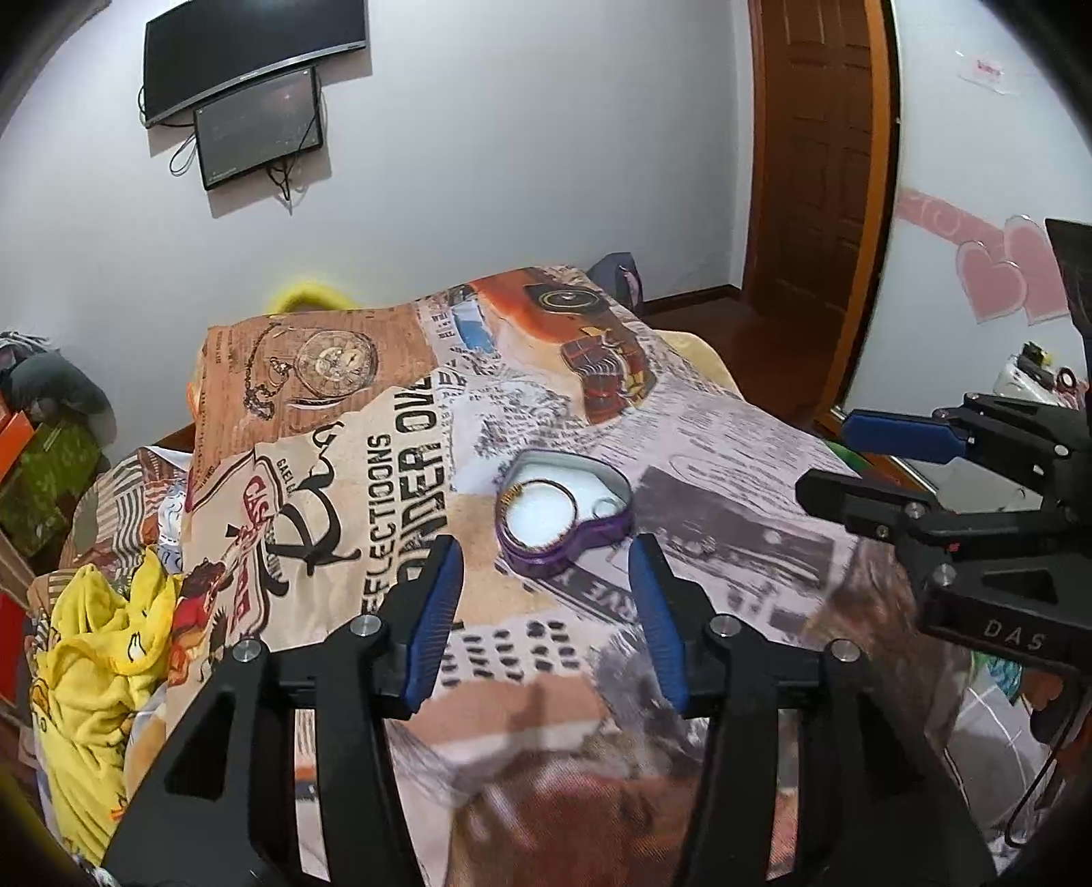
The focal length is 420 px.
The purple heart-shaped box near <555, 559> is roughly 97 mm across.
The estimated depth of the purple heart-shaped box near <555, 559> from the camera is 269 mm.
